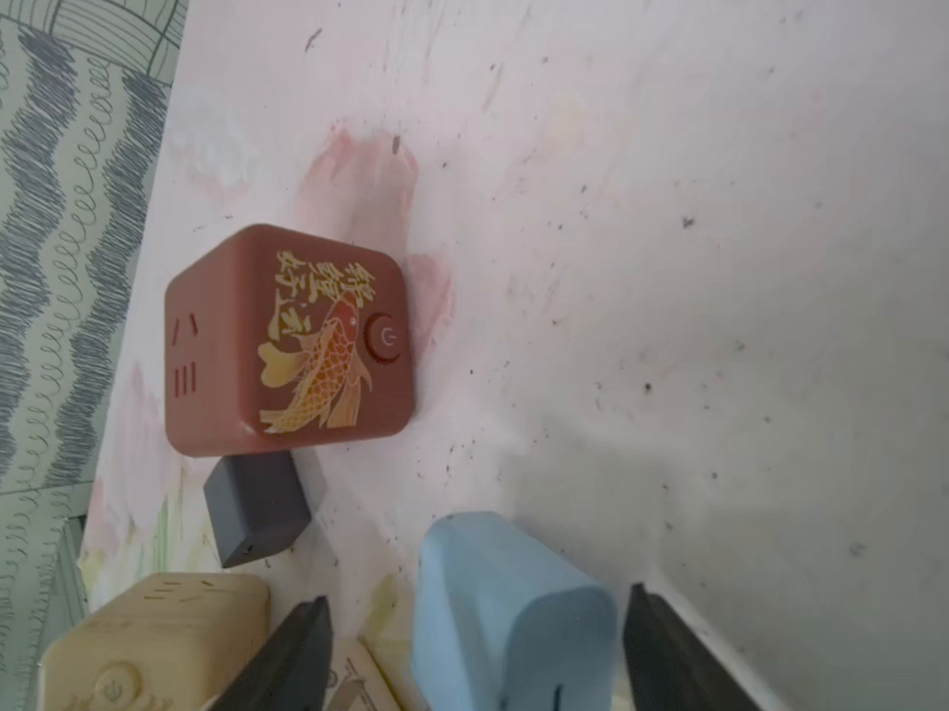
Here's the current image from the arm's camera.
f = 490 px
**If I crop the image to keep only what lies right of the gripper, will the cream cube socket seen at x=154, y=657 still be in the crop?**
no

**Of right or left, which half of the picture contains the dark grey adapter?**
left

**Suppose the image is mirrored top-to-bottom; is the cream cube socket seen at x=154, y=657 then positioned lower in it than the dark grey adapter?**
no

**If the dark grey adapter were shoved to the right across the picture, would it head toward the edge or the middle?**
the middle

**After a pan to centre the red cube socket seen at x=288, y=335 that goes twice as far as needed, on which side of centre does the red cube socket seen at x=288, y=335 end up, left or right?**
right

